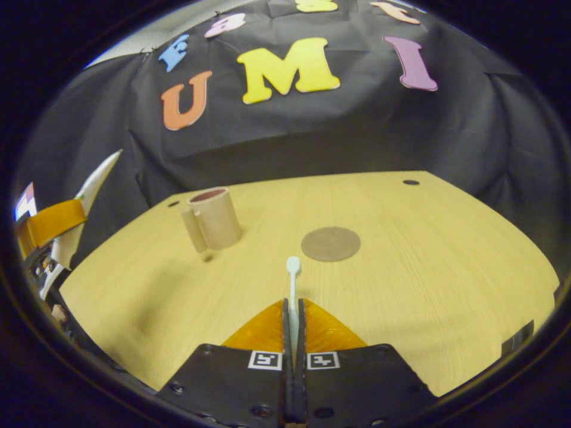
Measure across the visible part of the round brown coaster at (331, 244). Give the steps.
Physical size ~ 9.4 cm
Edge pixels: (301, 244), (360, 244)
Apparent size = 360 - 301 = 59 px
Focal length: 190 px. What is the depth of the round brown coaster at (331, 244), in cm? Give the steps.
Depth = focal length * physical size / apparent size = 190 * 9.4 / 59 = 30.3 cm
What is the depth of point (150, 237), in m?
0.401
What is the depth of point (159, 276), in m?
0.253
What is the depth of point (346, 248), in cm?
27.8
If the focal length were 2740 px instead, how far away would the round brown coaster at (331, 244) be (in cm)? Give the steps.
Depth = focal length * physical size / apparent size = 2740 * 9.4 / 59 = 436.5 cm
